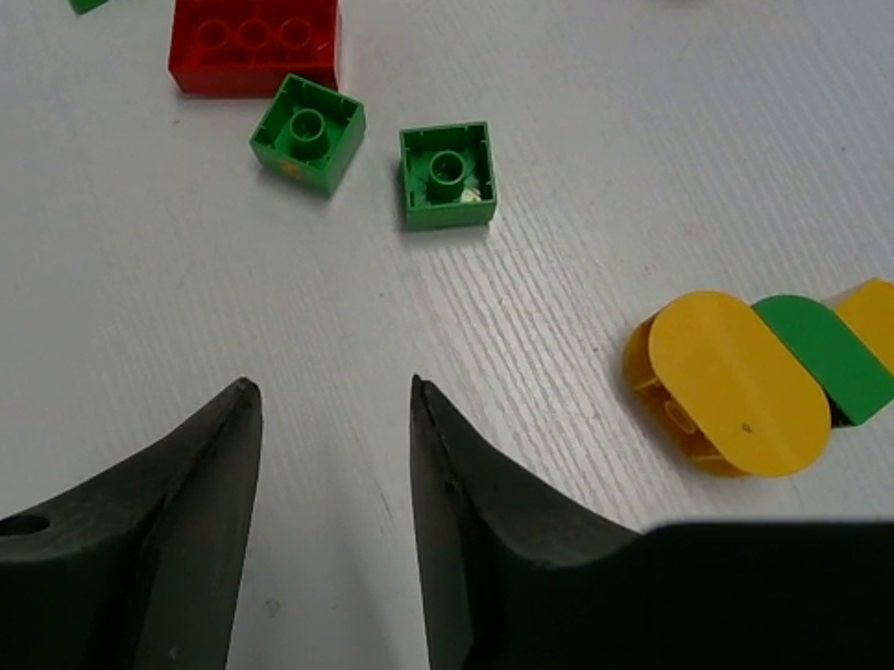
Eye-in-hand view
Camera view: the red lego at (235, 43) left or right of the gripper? left
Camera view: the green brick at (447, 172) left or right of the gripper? right
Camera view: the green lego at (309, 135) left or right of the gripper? left
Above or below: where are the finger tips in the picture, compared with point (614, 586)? above
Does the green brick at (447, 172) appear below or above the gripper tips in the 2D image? above
